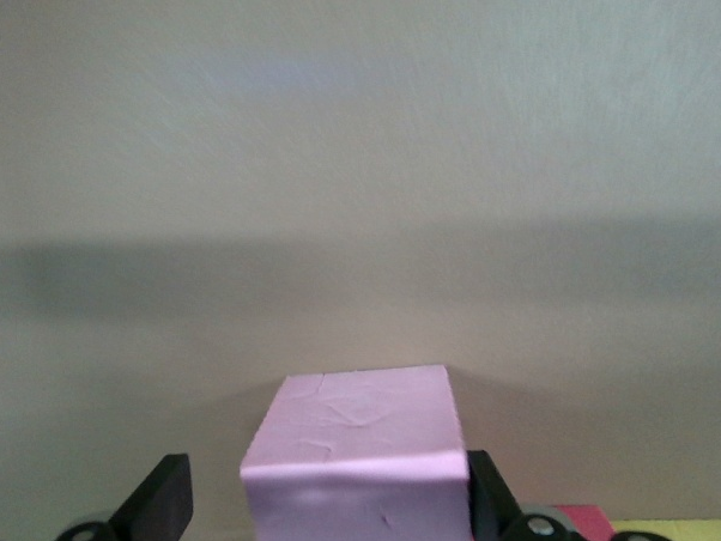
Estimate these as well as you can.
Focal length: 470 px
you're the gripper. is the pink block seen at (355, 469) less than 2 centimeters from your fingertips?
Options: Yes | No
No
